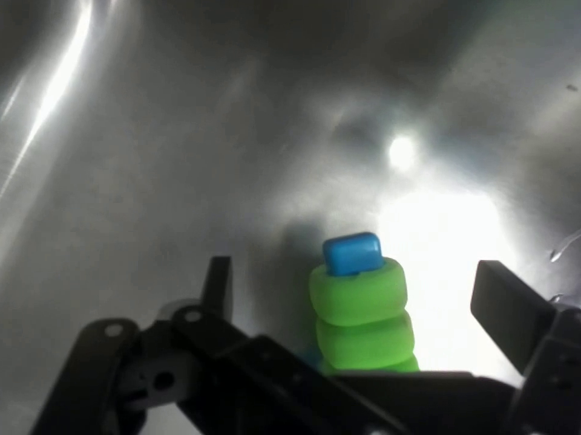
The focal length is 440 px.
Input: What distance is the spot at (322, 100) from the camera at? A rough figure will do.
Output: 194mm
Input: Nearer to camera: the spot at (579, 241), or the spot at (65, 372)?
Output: The spot at (65, 372)
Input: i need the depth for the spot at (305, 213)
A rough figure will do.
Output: 197mm
